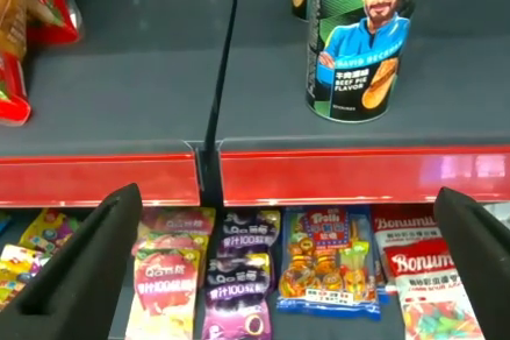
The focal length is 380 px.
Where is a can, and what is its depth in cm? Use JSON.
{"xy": [359, 29], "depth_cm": 21.8}
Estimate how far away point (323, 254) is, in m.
0.646
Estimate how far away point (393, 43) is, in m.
0.229
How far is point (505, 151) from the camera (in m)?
0.259
